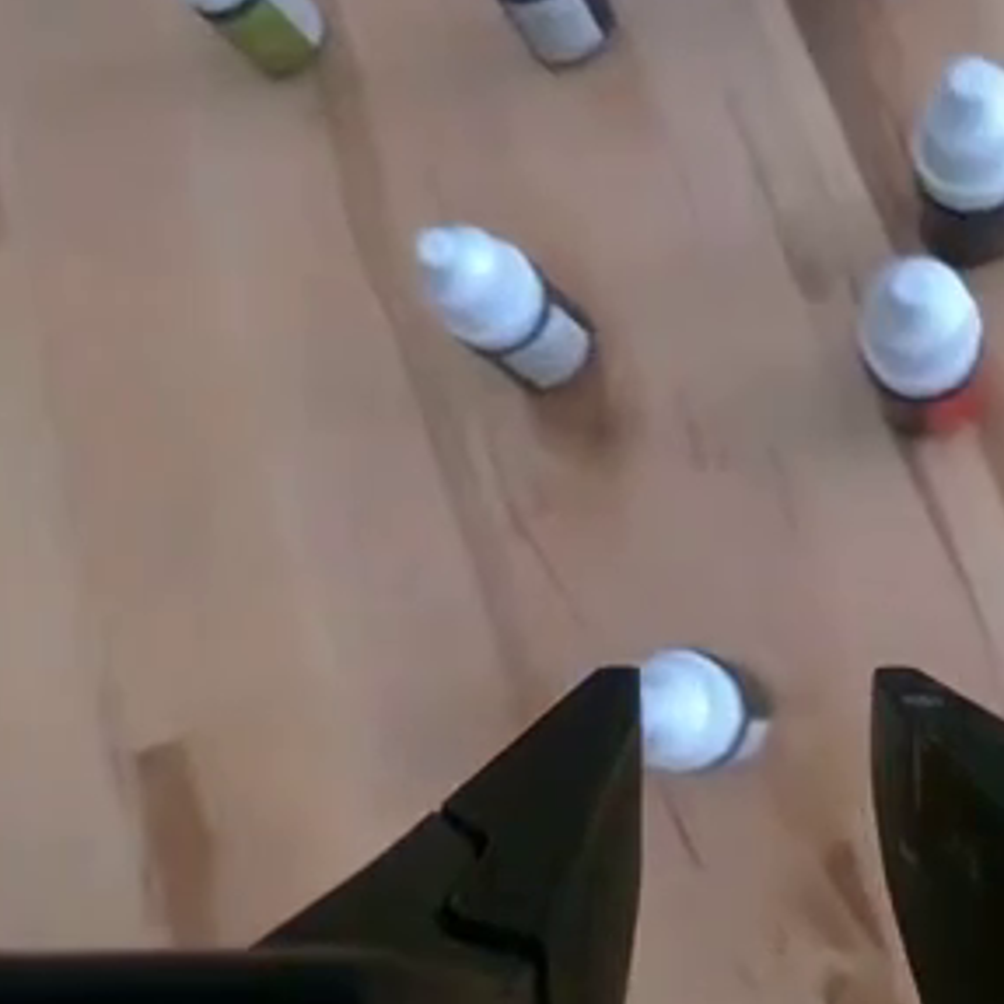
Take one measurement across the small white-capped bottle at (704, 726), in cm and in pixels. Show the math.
Real size ≈ 1.7 cm
Opposite edges: (704, 655), (704, 771)
Size in the image = 771 - 655 = 116 px
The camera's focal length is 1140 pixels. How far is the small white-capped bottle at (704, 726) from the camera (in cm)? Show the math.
Depth = focal length · real size / size in the image = 1140 · 1.7 / 116 = 16.7 cm
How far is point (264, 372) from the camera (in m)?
0.236
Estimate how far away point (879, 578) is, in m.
0.195
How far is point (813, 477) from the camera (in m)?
0.201
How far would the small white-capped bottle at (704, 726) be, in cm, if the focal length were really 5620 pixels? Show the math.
Depth = focal length · real size / size in the image = 5620 · 1.7 / 116 = 82.4 cm
